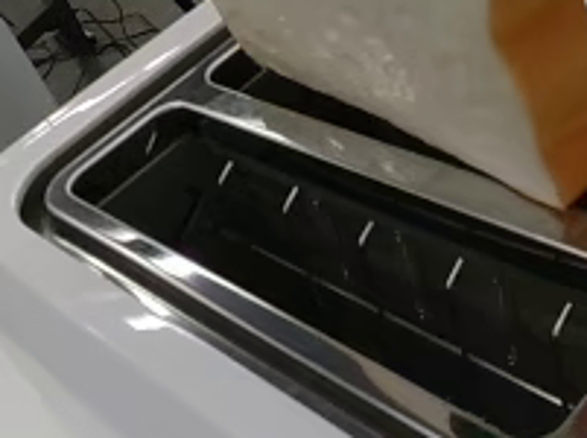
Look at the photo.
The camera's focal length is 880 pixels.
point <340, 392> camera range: 147 mm
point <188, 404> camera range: 157 mm
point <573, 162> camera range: 160 mm
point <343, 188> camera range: 199 mm
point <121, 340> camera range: 173 mm
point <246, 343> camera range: 162 mm
